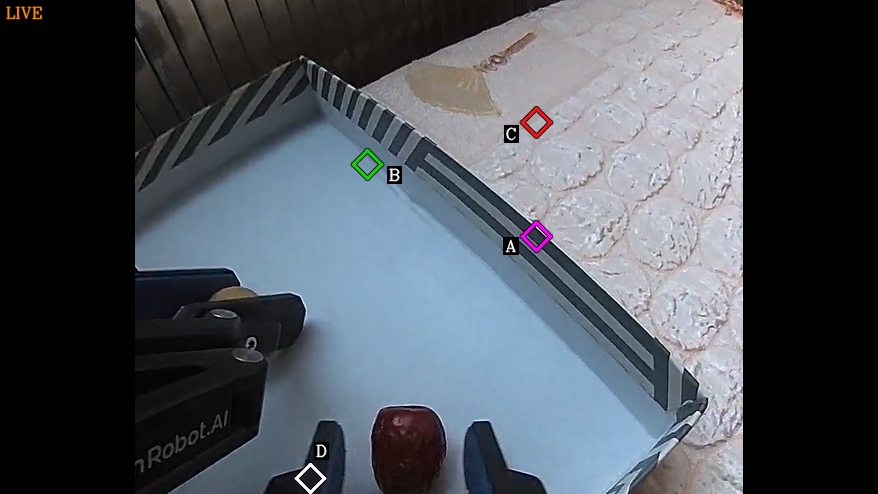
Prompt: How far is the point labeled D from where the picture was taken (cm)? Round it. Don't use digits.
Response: eight centimetres

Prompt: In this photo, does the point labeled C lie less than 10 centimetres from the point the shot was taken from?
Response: no

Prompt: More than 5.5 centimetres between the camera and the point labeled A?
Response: yes

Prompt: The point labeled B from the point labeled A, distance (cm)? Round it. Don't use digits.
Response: ten centimetres

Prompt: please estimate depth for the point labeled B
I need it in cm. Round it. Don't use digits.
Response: twenty-one centimetres

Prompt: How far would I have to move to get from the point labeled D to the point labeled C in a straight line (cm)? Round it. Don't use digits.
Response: twenty centimetres

